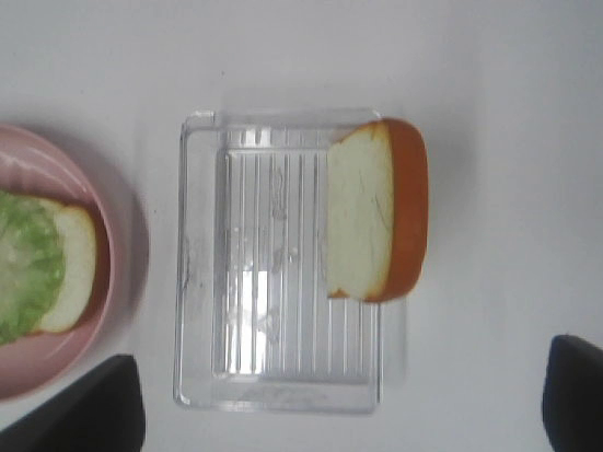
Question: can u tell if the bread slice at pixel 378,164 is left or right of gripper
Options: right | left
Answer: right

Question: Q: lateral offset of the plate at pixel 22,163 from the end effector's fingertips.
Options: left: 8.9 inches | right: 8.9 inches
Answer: left: 8.9 inches

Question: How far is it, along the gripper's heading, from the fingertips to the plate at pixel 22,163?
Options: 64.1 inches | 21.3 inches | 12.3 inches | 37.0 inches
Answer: 12.3 inches

